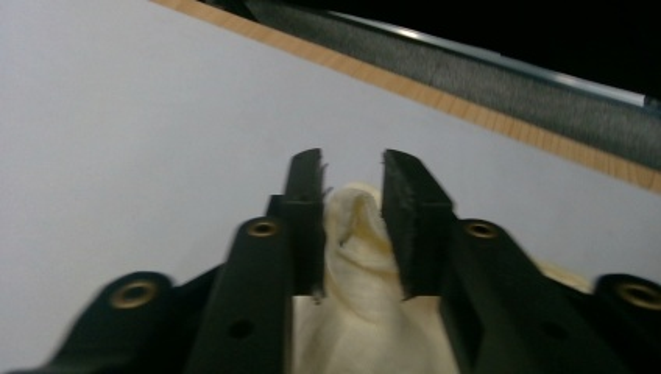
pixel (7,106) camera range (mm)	183
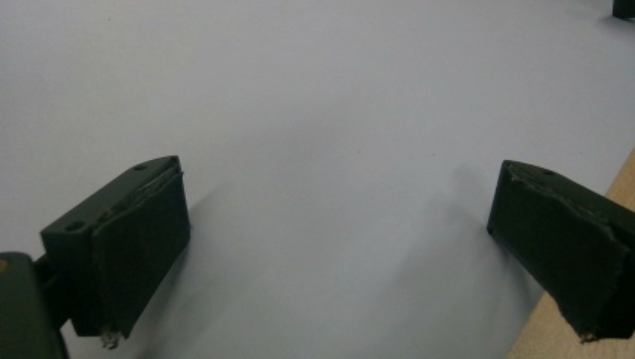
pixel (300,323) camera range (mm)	81
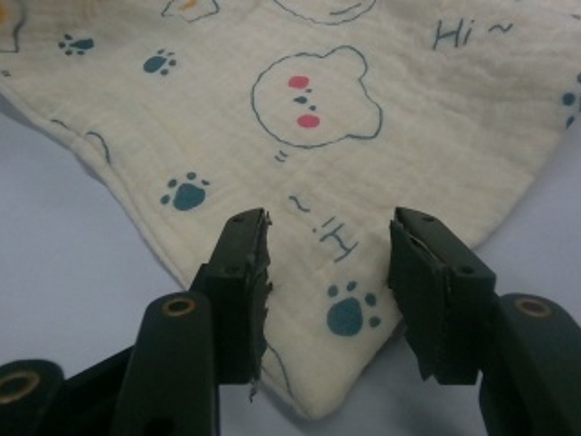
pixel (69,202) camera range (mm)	138
